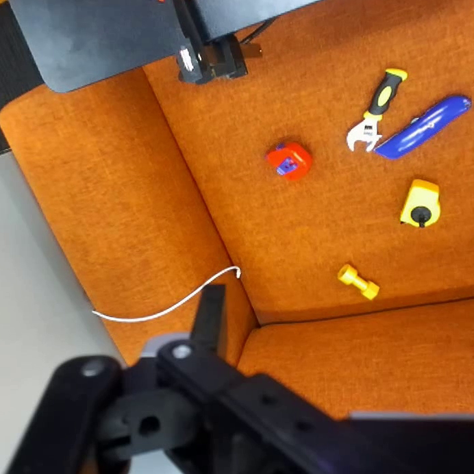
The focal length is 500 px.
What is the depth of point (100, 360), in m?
0.108
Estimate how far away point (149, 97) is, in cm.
77.4
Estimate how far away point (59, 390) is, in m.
0.100
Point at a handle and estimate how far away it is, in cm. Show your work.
Location: (396, 75)
Endpoints: (374, 118), (398, 69)
Span in pixels = √((398 - 374)² + (118 - 69)²) = 55 px
True span ≈ 6.7 cm
Distance = focal length × true span / span in pixels = 500 × 6.7 / 55 = 60.9 cm
